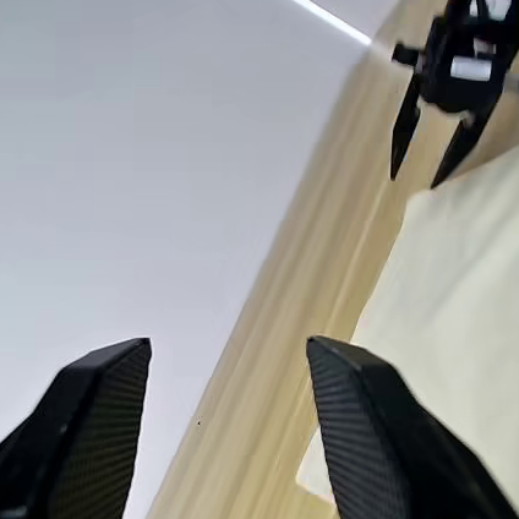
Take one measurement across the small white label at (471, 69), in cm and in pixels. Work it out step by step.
Actual span ≈ 2.5 cm
Edges: (452, 66), (489, 72)
Span in pixels = √((489 − 452)² + (72 − 66)²) = 37 px
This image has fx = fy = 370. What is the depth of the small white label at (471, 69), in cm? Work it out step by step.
Distance from the camera = focal length × actual span / span in pixels = 370 × 2.5 / 37 = 25.0 cm
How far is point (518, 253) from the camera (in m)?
0.25
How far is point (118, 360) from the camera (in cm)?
7.8
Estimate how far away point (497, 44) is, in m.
0.25
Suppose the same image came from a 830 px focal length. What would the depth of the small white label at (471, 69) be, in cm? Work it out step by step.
Distance from the camera = focal length × actual span / span in pixels = 830 × 2.5 / 37 = 56.1 cm
